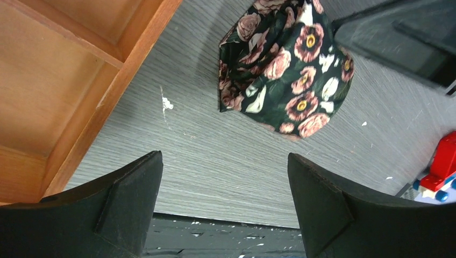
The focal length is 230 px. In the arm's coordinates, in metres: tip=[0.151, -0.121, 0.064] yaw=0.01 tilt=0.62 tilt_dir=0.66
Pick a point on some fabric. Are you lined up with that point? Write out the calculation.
Fabric: pixel (285, 70)
Going straight down, the gripper lands at: (192, 124)
Gap right in the image ≈ 0.043 m
Gap up in the image ≈ 0.052 m
Image right, in the arm's axes = (cos(yaw), sin(yaw)) = (cos(0.01), sin(0.01)) = (1.000, 0.010)
Image up, in the arm's axes = (-sin(yaw), cos(yaw)) = (-0.010, 1.000)
Move = gap right * image right + gap up * image up = 0.043 * (1.000, 0.010) + 0.052 * (-0.010, 1.000) = (0.042, 0.052) m
New position = tip + move = (0.151, -0.121) + (0.042, 0.052) = (0.193, -0.069) m
Distance to move = sqrt(0.042^2 + 0.052^2) = 0.067 m
Lined up (within 0.02 m)? 0.067 >= 0.02, so no
